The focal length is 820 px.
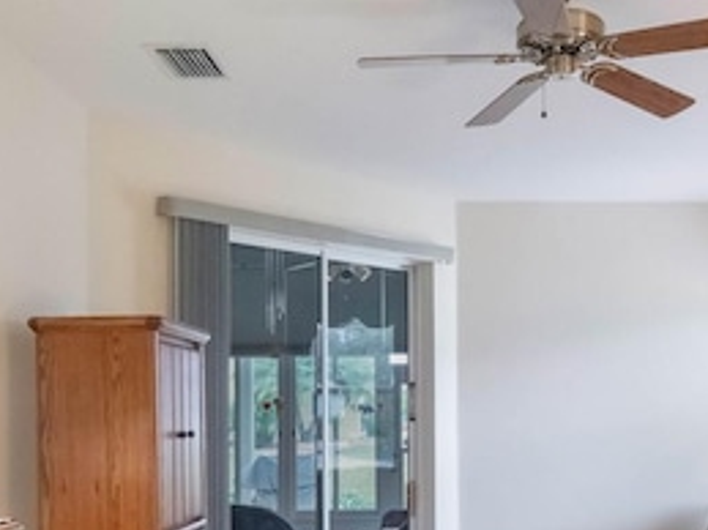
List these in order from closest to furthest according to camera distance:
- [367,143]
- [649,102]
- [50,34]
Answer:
1. [649,102]
2. [50,34]
3. [367,143]

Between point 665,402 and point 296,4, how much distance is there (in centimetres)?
342

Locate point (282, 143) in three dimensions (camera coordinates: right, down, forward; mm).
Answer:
(-313, -570, 4298)

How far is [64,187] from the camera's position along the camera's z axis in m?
3.70

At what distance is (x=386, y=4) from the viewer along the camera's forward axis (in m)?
2.78

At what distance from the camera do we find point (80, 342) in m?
3.11

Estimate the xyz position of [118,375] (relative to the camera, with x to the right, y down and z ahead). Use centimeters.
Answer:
(-81, 41, 307)

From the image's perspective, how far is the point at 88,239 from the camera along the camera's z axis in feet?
12.6

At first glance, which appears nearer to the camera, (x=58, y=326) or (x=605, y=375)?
(x=58, y=326)

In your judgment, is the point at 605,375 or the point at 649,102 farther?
the point at 605,375

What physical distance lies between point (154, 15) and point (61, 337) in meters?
1.15

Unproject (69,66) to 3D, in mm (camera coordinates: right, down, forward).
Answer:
(-1038, -717, 3503)

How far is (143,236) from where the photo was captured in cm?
406

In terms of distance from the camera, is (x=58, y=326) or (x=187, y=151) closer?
(x=58, y=326)

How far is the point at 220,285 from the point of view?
4164 mm

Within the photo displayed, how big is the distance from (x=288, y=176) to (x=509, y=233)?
1.49m

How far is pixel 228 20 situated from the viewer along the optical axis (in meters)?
3.00

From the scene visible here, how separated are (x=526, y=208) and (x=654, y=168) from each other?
101 centimetres

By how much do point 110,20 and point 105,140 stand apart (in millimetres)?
982

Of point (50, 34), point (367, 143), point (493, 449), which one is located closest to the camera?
point (50, 34)

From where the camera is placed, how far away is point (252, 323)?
452 cm

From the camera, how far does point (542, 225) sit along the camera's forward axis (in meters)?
5.19

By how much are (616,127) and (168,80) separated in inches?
75.9
